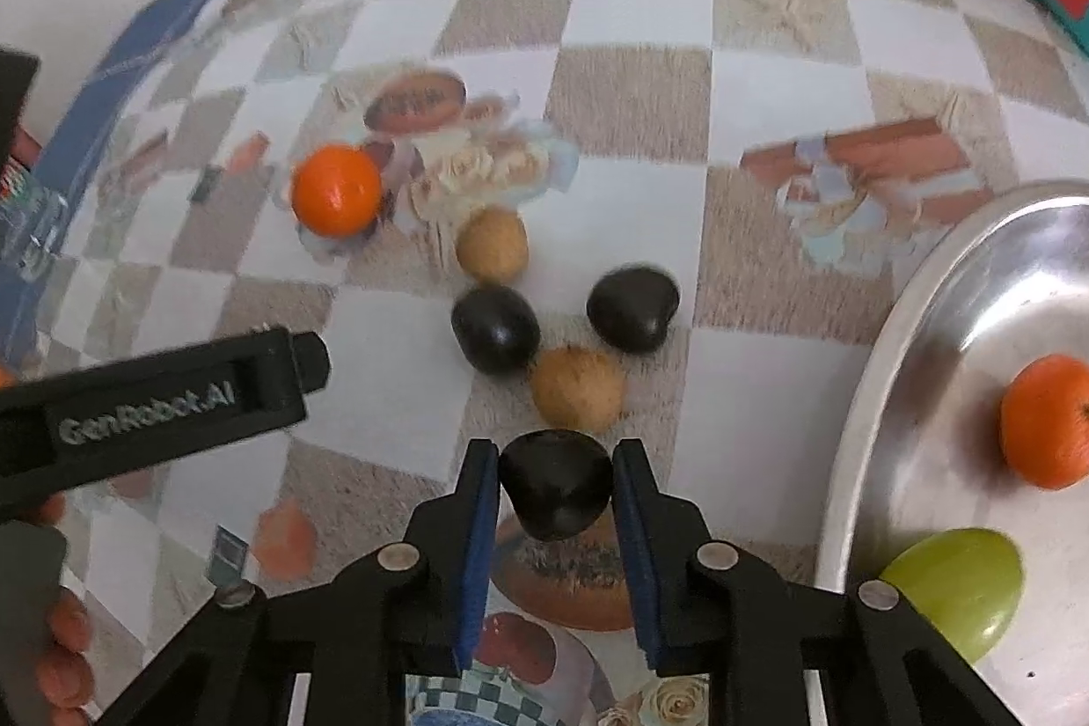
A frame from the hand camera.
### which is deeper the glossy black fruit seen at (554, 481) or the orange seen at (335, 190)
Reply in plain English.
The orange, I'd say.

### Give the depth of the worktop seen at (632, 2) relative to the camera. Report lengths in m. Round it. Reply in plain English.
Roughly 0.22 m from the viewpoint.

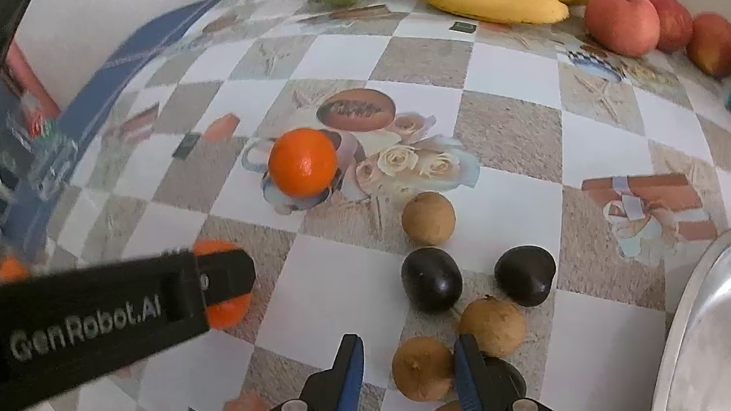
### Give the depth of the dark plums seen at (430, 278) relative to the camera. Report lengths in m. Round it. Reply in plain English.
Roughly 0.13 m from the viewpoint.

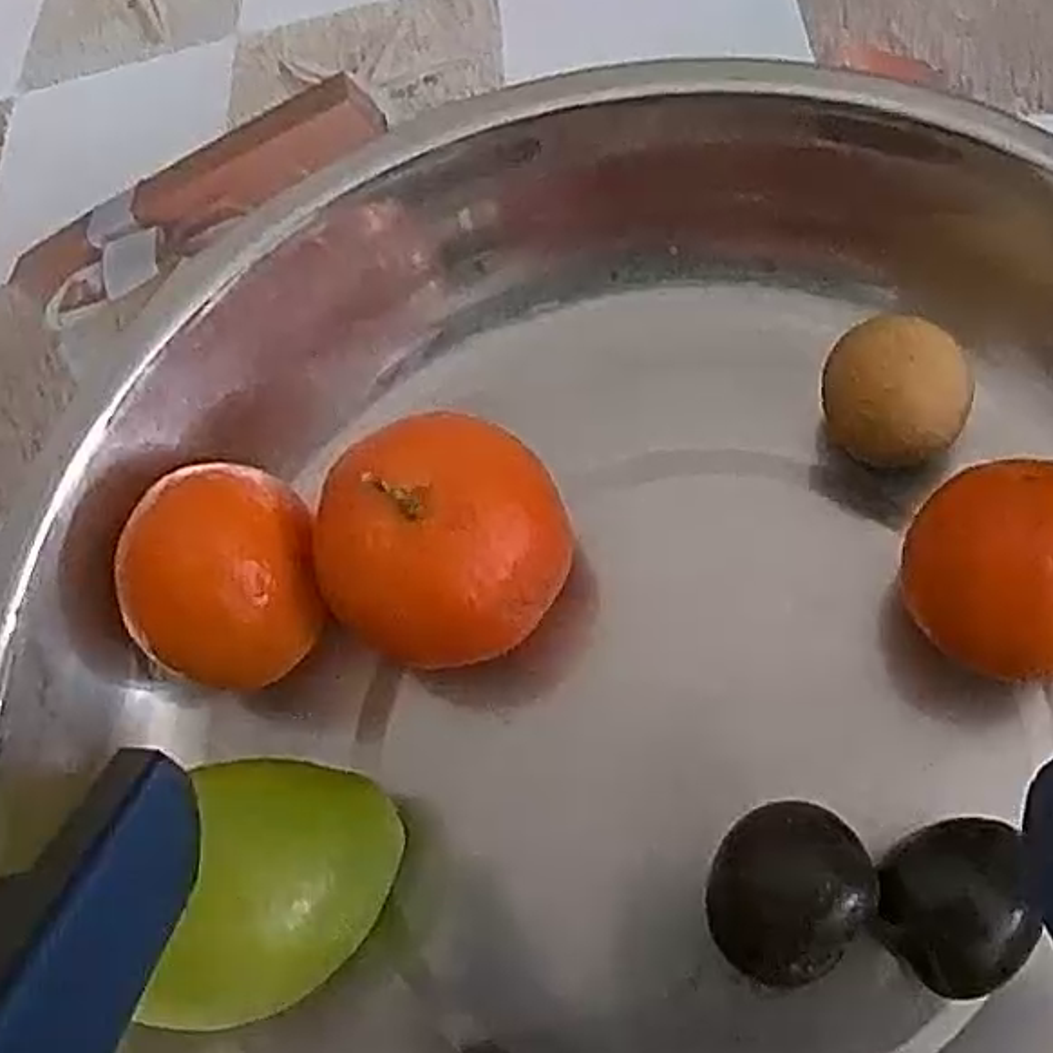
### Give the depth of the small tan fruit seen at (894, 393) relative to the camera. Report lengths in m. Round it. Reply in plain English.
Roughly 0.17 m from the viewpoint.

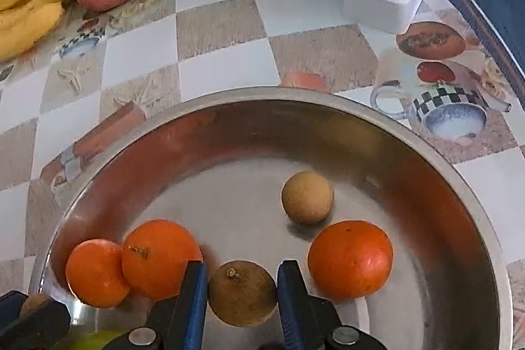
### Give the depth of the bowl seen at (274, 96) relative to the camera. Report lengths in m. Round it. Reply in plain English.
Roughly 0.17 m from the viewpoint.

